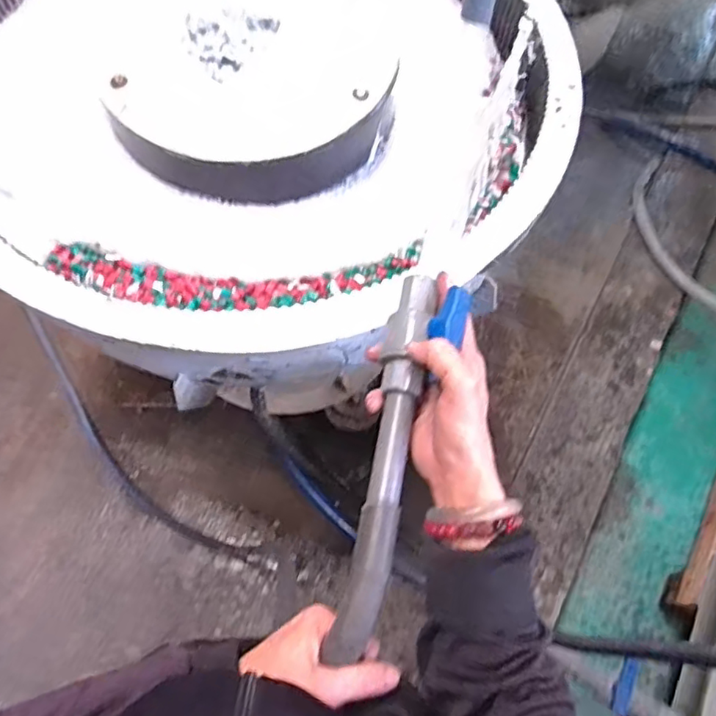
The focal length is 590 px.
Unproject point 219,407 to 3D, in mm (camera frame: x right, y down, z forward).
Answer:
(-360, 127, 1523)

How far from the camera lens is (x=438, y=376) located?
38.7 cm

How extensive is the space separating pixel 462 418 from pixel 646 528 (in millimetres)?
1485

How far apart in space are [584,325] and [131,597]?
137.0cm

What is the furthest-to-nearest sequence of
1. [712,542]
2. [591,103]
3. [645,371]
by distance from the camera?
[591,103] > [645,371] > [712,542]

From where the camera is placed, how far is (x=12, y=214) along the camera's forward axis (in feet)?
2.724

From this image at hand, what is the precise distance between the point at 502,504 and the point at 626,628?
1.370 metres

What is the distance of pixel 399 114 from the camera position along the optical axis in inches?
36.89

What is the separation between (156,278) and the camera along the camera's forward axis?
816 millimetres

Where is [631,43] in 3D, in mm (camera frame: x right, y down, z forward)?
(919, -1055, 1973)

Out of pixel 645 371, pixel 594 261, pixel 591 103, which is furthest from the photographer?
pixel 591 103

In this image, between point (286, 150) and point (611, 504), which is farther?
point (611, 504)

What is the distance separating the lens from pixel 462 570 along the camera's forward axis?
0.388 metres

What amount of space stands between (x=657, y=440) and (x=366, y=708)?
1553 mm

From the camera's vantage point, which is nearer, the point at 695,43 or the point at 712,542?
the point at 712,542

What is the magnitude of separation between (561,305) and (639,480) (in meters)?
0.542

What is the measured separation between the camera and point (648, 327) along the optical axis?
63.87 inches

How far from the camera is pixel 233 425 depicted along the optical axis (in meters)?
1.530

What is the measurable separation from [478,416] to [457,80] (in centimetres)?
77.2

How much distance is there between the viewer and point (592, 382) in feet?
5.094

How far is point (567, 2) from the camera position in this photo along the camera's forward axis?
63.77 inches

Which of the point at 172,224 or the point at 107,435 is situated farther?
the point at 107,435

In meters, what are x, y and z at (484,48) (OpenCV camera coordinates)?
(0.222, -0.545, 1.031)
